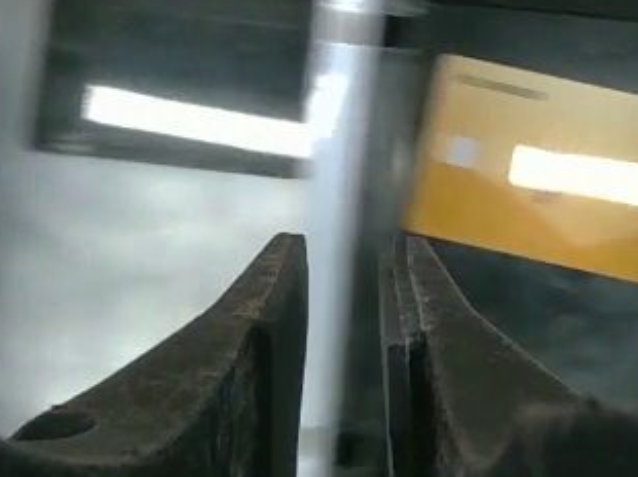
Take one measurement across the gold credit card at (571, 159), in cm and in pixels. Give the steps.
Physical span ≈ 5.5 cm
Edges: (548, 263), (588, 84)
Apparent span = √((588 − 548)² + (263 − 84)²) = 183 px
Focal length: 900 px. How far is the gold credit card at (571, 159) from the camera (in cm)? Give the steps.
Distance from the camera = focal length × physical span ÷ apparent span = 900 × 5.5 ÷ 183 = 27.0 cm
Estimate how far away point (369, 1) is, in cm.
19.3
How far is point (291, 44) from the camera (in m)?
0.268
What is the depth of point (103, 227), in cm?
26.8
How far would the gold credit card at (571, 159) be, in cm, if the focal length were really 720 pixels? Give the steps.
Distance from the camera = focal length × physical span ÷ apparent span = 720 × 5.5 ÷ 183 = 21.6 cm
